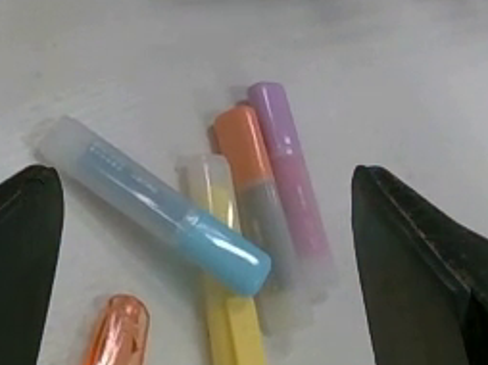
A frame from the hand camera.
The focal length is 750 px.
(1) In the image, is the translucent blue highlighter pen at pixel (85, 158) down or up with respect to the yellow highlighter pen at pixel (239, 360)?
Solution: up
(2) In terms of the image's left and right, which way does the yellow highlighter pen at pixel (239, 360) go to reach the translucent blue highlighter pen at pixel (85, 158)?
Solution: left
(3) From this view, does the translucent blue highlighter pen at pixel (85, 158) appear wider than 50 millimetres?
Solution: no
